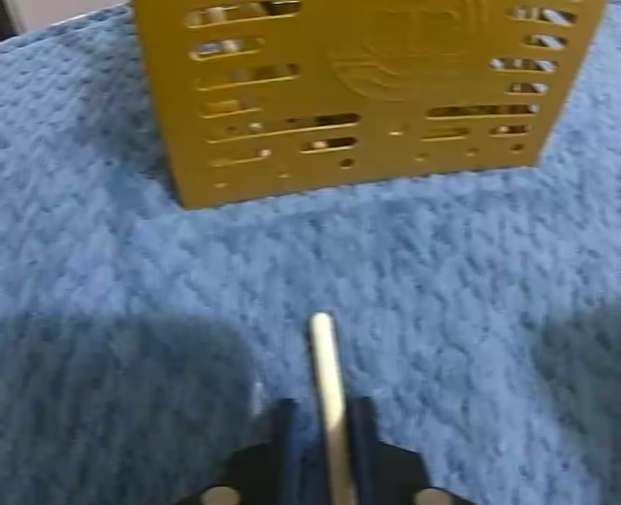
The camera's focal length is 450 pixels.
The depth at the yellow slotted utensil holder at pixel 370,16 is 11.4 cm.
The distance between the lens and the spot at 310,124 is 14.3 cm.
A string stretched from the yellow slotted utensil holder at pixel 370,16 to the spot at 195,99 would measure 5.4 cm.
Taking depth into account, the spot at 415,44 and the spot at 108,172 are 12.5 cm apart.
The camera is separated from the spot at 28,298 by 13.9 cm.
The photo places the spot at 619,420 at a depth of 11.9 cm.
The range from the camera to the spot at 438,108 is 15.4 cm.
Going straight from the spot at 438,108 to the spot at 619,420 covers 12.6 cm.
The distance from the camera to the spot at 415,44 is 12.4 cm.
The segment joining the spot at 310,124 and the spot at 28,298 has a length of 11.4 cm.
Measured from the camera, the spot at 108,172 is 17.1 cm away.
